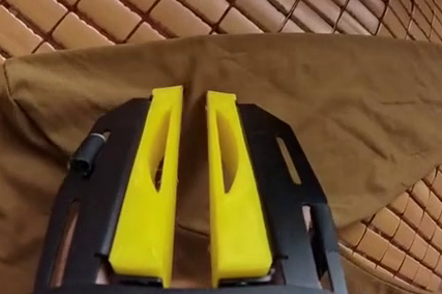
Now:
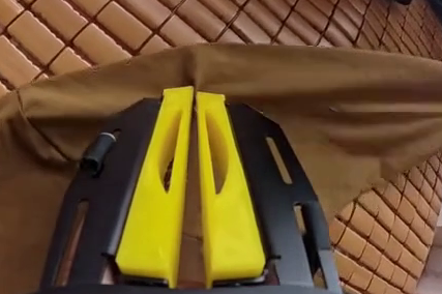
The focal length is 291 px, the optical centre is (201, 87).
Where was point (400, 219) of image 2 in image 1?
[434, 195]
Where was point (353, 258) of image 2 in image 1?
[386, 237]
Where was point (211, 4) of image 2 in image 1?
out of view
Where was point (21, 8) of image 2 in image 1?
out of view
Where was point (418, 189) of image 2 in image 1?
out of view
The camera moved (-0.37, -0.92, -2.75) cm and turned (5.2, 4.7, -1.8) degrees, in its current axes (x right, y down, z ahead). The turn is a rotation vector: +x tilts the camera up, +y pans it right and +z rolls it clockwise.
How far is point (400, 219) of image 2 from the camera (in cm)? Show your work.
Same point in image 1: (434, 195)
Lens distortion: too large to triangulate
Depth ≈ 35.4 cm
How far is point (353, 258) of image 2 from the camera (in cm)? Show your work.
Same point in image 1: (386, 237)
Lens distortion: too large to triangulate
Depth ≈ 30.3 cm
